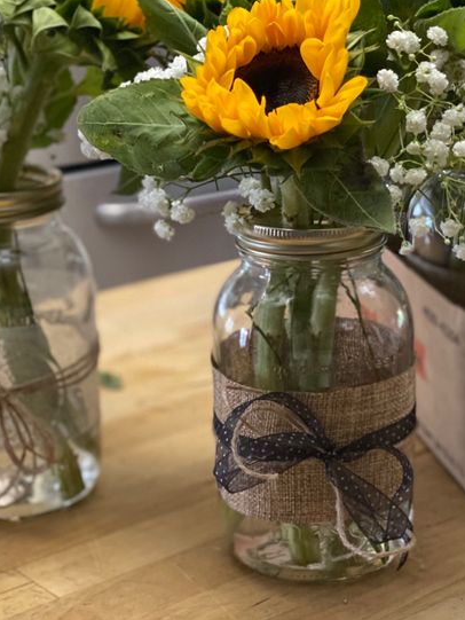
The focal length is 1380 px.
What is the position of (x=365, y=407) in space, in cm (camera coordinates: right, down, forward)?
(8, 6, 81)

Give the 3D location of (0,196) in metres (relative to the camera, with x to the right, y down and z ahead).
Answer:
(-0.15, -0.07, 0.89)

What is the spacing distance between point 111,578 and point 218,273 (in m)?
0.54

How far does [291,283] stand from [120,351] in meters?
0.41

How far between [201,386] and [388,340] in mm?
313

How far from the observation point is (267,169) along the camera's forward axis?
2.36ft

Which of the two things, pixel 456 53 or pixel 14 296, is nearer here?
pixel 456 53

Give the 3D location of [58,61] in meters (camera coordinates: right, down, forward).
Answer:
(-0.11, -0.15, 0.85)

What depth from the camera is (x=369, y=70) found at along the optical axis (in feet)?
2.46

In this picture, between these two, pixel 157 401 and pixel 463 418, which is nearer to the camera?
pixel 463 418

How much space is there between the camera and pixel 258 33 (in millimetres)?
708

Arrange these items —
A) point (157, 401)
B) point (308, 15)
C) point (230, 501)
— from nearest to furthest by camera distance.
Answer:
1. point (308, 15)
2. point (230, 501)
3. point (157, 401)

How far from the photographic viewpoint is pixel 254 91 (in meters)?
0.72

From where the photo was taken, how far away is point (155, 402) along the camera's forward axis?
3.63 feet

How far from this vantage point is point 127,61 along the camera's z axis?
858 millimetres

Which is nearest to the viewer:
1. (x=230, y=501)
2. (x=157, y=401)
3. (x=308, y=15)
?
(x=308, y=15)

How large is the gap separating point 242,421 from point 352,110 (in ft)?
0.68

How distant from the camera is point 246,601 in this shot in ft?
2.74

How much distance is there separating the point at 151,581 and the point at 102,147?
0.28 metres

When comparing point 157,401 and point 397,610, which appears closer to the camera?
point 397,610

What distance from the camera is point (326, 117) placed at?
2.23 ft

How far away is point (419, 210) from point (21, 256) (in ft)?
0.88

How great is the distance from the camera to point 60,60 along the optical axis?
0.85 meters
